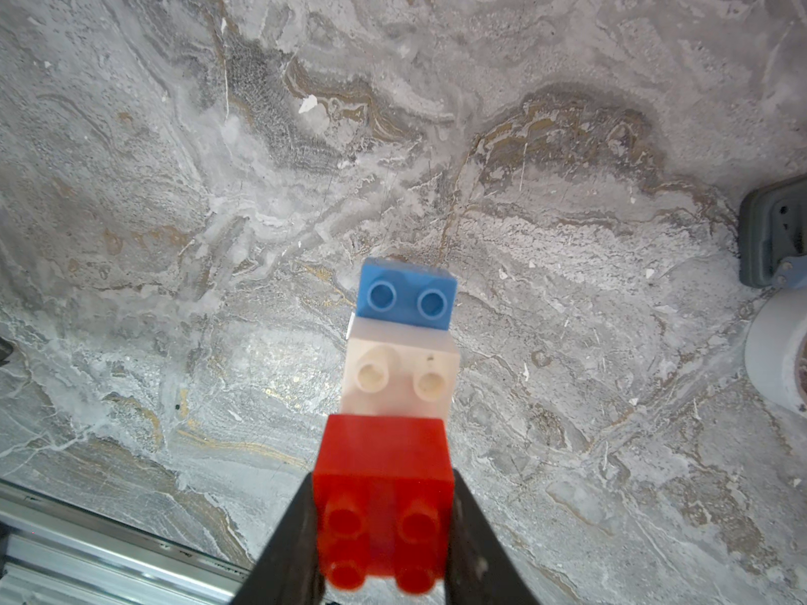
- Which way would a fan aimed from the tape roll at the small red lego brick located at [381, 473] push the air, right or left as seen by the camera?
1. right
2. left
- 2. left
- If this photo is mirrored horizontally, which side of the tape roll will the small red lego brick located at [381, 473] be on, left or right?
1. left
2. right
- 2. right
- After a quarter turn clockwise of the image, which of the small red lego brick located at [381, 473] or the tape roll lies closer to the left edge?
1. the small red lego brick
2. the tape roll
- 1. the small red lego brick
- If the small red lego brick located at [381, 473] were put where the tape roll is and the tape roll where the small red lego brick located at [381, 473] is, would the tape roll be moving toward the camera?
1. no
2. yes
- 2. yes
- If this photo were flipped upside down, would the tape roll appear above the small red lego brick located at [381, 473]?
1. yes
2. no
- 2. no
